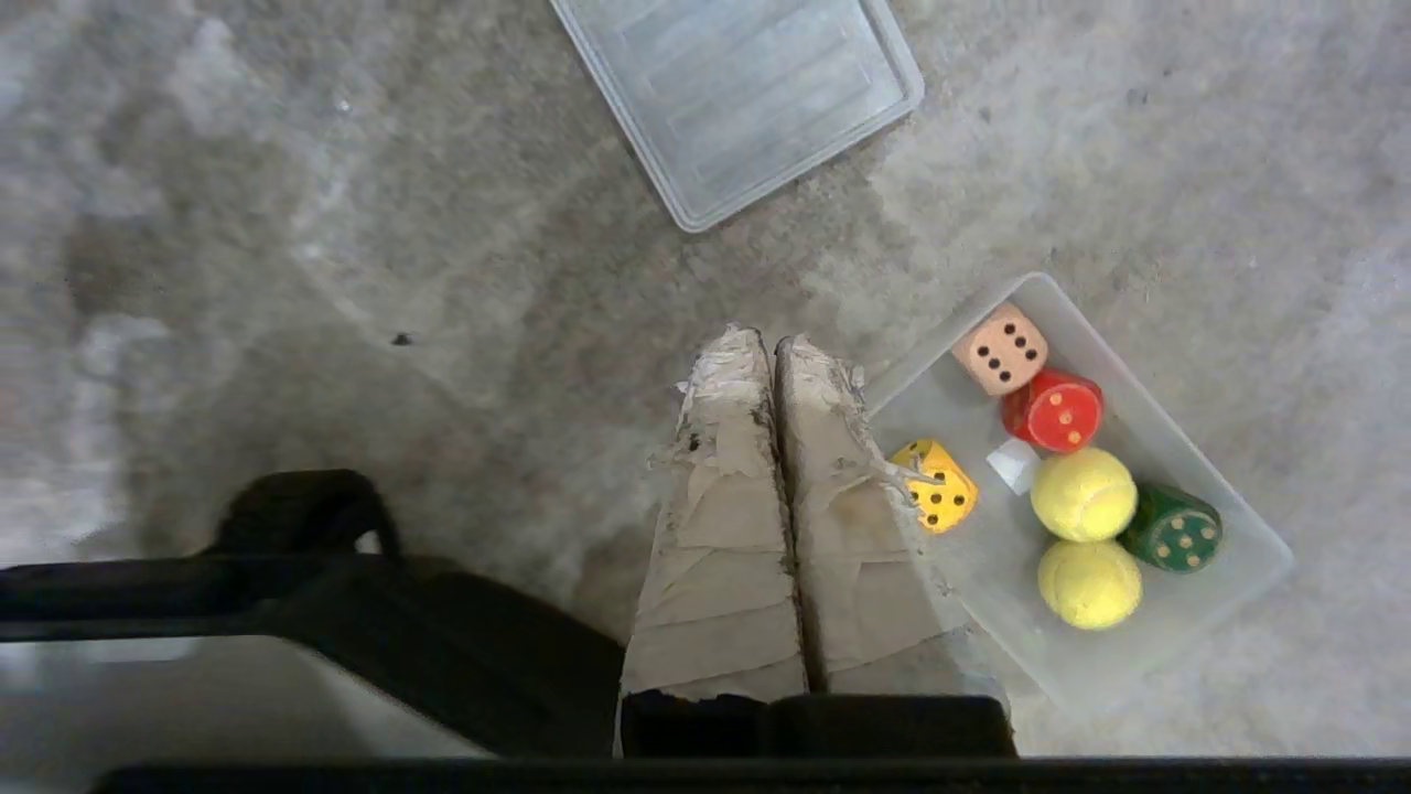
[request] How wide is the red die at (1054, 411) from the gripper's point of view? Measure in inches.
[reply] 2.3 inches.
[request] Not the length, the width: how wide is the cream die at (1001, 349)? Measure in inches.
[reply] 1.9 inches.
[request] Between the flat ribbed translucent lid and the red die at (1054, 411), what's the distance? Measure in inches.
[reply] 11.4 inches.
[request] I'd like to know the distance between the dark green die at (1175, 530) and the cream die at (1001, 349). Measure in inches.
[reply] 6.9 inches.
